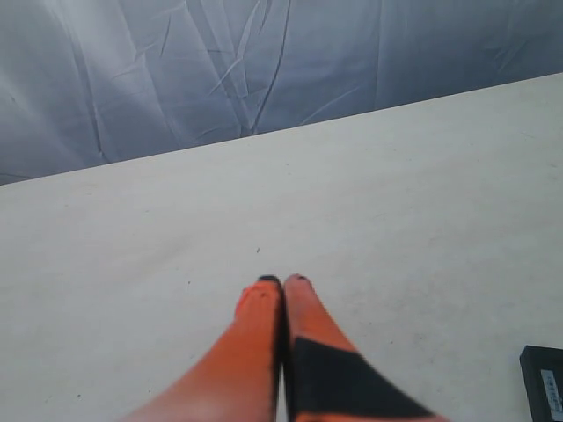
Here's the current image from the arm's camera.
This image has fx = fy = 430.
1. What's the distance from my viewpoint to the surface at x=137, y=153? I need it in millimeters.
Around 792 mm.
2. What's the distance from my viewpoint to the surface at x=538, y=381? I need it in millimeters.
Around 351 mm.
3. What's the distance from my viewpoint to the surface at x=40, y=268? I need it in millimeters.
Around 506 mm.
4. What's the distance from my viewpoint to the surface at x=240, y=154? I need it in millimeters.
Around 644 mm.
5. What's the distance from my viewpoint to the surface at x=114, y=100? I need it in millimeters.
Around 725 mm.
